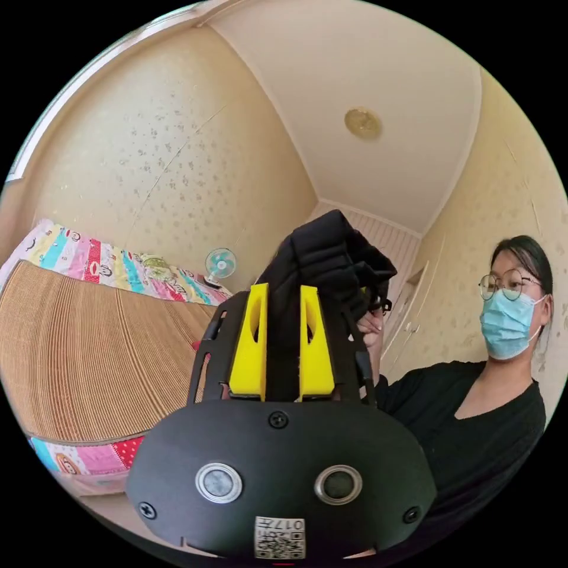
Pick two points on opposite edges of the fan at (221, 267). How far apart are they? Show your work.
Real size: about 40.9 cm
Opposite edges: (205, 266), (235, 269)
Size in the image = sqrt((235 - 205)^2 + (269 - 266)^2) = 30 px
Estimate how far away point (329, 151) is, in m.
2.262
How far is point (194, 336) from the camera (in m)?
0.975
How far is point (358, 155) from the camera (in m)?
2.058
